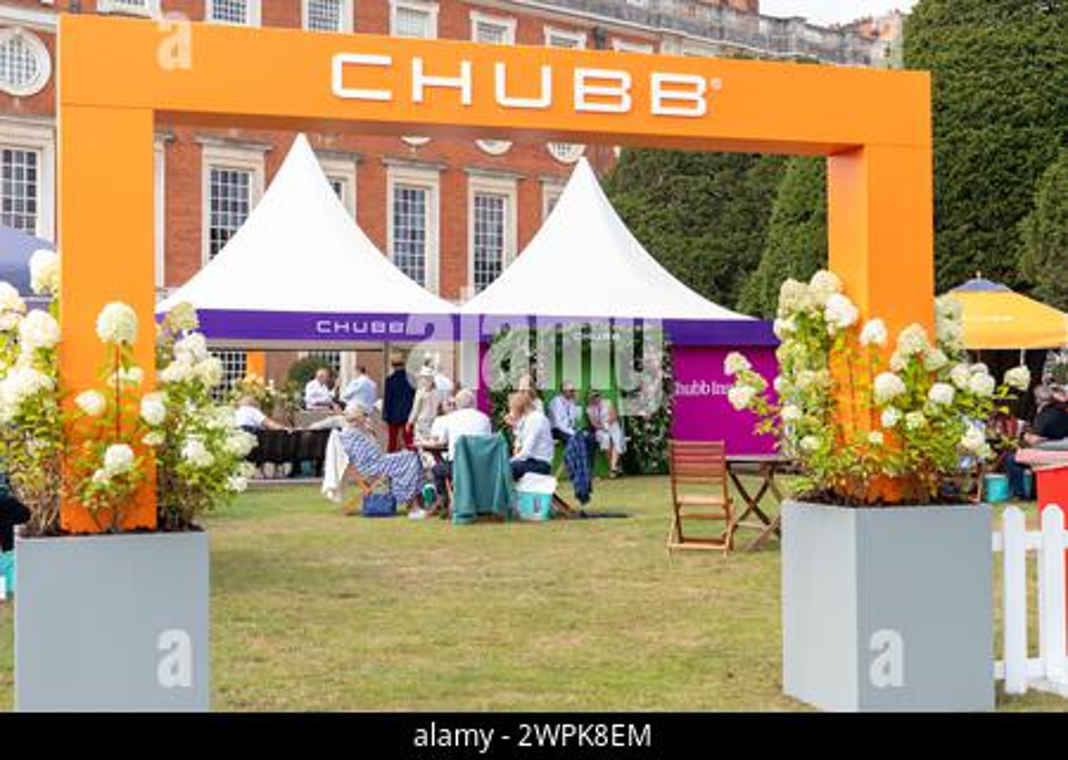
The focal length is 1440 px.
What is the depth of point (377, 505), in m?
16.234
